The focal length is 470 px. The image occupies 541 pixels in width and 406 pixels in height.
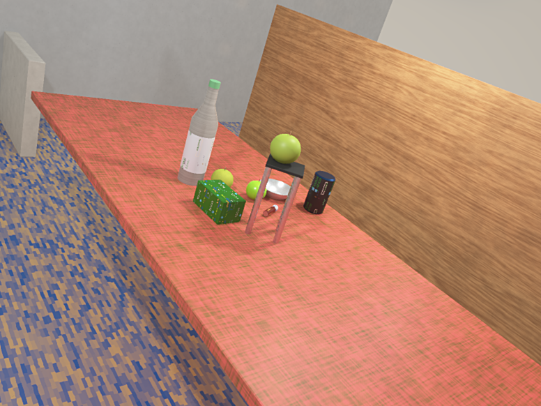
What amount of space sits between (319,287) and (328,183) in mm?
410

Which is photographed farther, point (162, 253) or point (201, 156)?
point (201, 156)

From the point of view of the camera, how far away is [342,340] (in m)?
0.935

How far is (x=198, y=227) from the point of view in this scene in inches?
45.71

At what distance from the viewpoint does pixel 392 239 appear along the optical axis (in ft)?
5.477

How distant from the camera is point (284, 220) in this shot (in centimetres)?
118.0

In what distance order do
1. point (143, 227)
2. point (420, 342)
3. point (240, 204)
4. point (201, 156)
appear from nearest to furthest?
1. point (420, 342)
2. point (143, 227)
3. point (240, 204)
4. point (201, 156)

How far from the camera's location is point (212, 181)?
127.6 centimetres

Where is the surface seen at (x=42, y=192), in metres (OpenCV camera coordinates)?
(-1.222, -0.054, 2.542)

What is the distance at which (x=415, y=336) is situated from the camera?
1024 mm

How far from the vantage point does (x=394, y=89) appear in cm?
163.9

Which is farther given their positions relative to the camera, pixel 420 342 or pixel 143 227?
pixel 143 227

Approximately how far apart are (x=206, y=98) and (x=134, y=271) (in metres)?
1.163

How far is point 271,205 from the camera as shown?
4.631 feet

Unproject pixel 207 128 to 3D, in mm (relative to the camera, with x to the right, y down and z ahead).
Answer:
(-173, -205, 1295)

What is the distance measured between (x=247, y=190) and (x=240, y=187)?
0.082 meters

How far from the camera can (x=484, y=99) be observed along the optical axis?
140.0 cm

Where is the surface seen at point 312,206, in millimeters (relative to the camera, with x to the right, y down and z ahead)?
(128, 10, 1437)

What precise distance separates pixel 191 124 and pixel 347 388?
809mm

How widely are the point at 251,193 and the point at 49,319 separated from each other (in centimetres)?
97.8

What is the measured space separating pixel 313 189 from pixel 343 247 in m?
0.214

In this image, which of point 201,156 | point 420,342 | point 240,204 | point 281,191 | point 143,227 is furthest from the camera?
point 281,191
